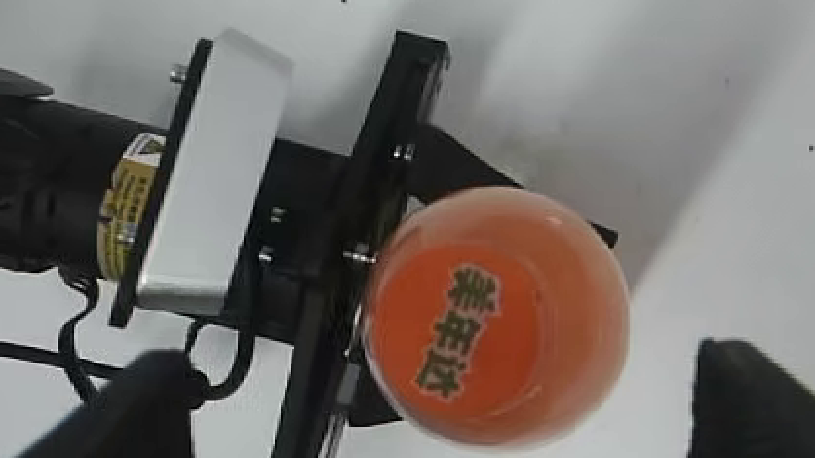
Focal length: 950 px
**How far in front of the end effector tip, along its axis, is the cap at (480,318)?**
Approximately 32 mm.

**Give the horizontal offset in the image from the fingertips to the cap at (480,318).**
From here, 6 mm right.

